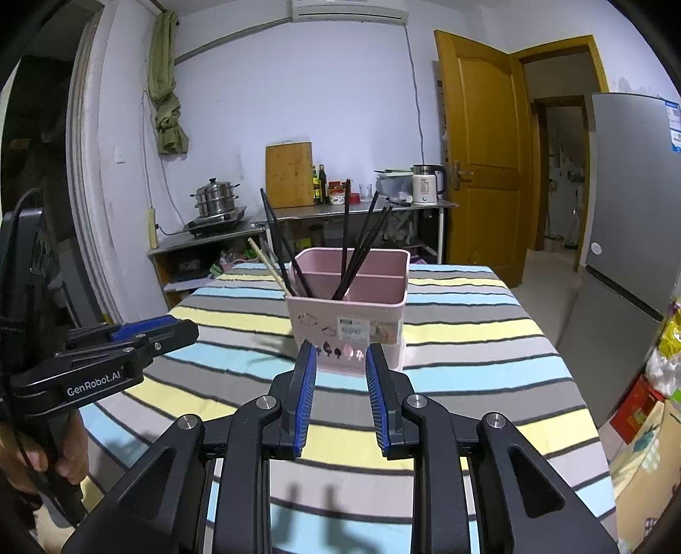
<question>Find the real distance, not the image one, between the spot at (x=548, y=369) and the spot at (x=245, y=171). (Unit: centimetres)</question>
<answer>Around 185 cm.</answer>
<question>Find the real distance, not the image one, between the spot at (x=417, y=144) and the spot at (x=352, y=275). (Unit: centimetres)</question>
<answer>Around 179 cm.</answer>
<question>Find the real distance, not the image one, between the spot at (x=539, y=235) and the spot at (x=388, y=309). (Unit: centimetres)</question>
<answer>Around 345 cm.</answer>
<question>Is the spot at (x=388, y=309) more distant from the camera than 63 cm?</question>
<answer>No.</answer>
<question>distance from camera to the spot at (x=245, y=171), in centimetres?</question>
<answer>Around 159 cm.</answer>
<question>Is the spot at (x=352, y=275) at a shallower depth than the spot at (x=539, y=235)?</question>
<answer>Yes.</answer>
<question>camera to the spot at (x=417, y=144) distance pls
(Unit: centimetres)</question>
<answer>Around 165 cm.</answer>
